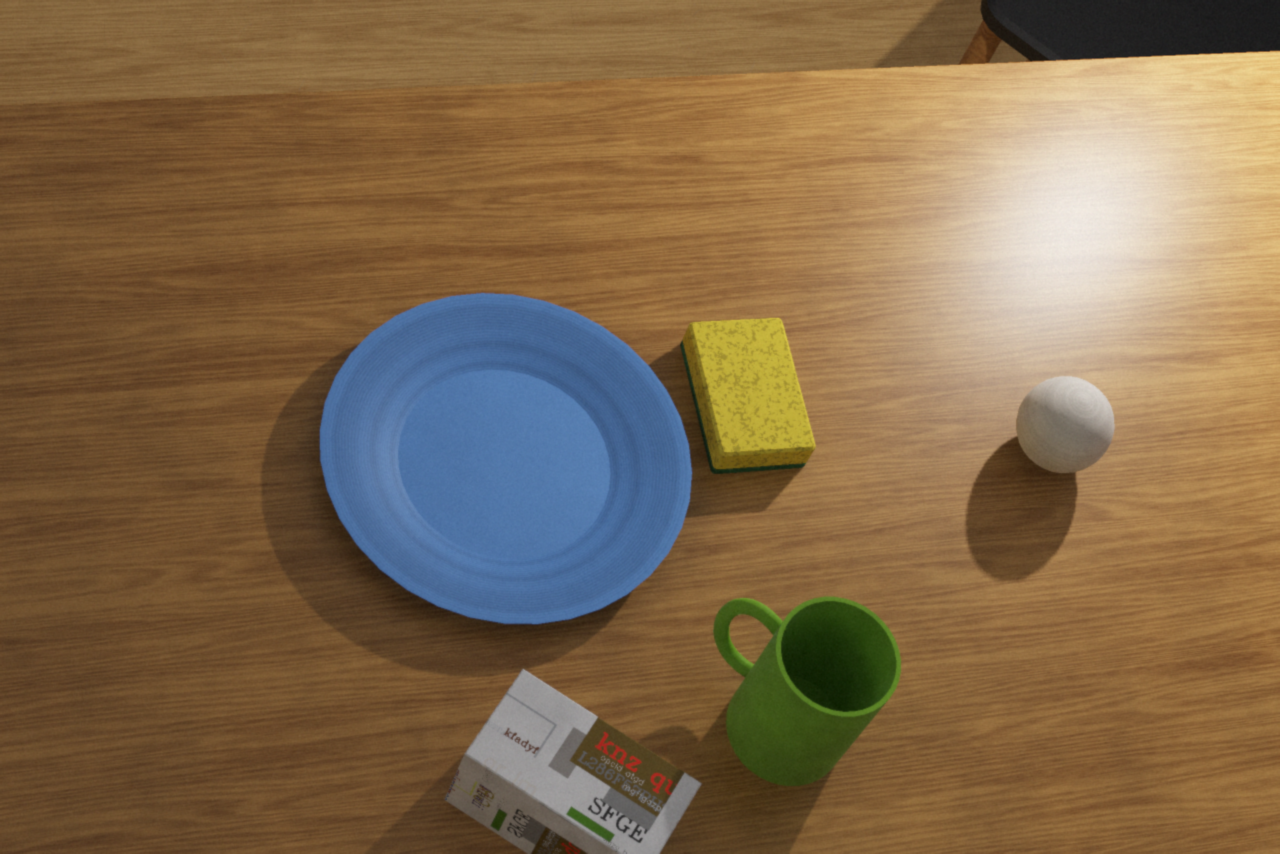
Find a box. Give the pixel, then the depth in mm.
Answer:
[567, 779], 1308 mm

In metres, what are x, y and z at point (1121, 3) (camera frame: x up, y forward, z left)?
(0.454, 2.443, -0.517)

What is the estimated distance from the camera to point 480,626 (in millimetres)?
1427

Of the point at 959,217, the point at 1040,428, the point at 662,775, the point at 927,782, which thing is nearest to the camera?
the point at 662,775

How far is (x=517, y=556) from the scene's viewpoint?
145.3 cm

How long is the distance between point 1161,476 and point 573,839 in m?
0.543

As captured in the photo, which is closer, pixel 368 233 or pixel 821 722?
pixel 821 722

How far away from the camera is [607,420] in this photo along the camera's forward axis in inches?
59.72

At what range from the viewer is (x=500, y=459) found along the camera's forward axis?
4.875ft

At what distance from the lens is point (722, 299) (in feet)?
5.237

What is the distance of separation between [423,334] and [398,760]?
0.972ft

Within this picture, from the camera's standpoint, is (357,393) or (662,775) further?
(357,393)

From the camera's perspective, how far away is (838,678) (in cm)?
143.3

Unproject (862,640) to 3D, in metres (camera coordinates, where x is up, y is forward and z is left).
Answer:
(-0.130, 1.388, -0.136)

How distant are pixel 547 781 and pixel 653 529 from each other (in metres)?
0.226

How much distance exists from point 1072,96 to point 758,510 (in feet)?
1.568

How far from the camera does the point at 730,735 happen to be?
142.5cm

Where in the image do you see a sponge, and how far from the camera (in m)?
[747,395], 1.527 m

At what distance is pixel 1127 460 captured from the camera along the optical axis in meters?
1.608
